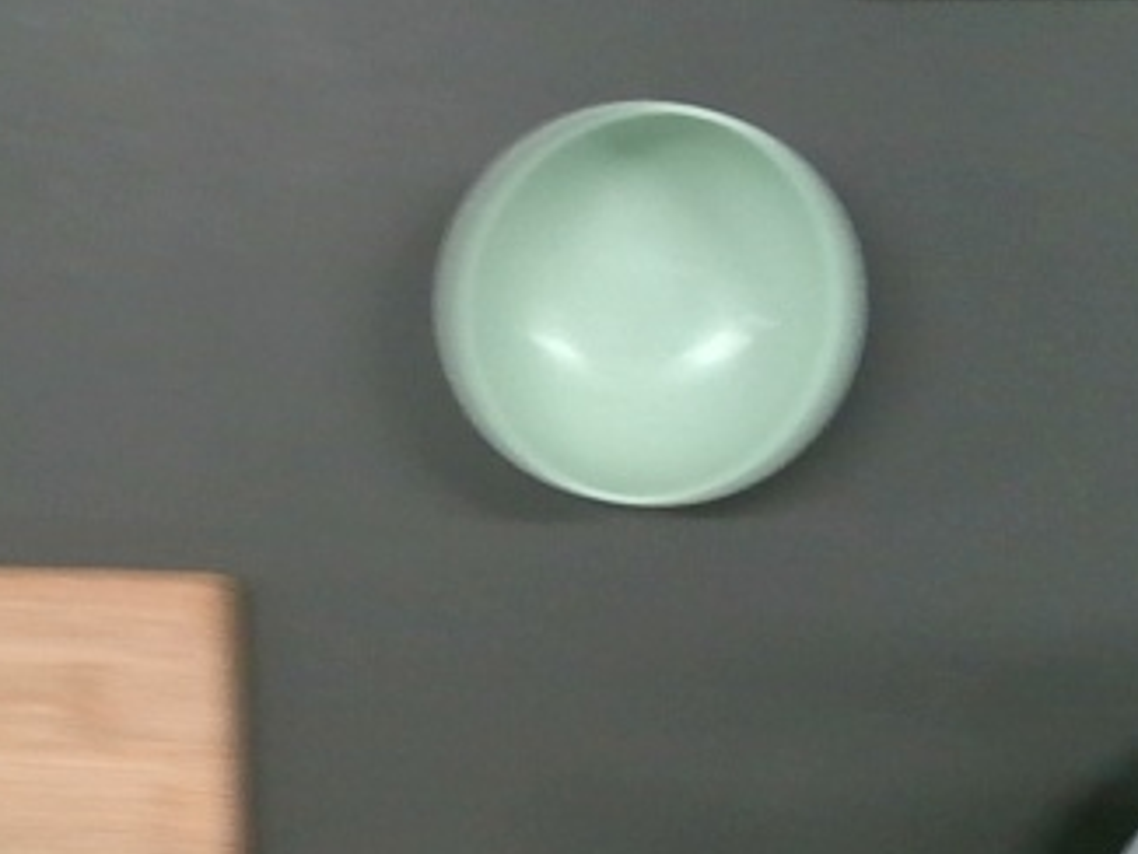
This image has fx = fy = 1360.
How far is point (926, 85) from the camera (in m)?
0.48
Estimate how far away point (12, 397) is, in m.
0.55
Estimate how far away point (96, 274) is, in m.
0.53
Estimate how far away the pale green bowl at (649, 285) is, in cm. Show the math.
True size ≈ 13.5 cm
Opposite edges: (649, 103), (649, 502)
Size in pixels = 502 − 103 = 399 px
Depth = focal length × true size ÷ size in pixels = 1360 × 13.5 ÷ 399 = 46.0 cm
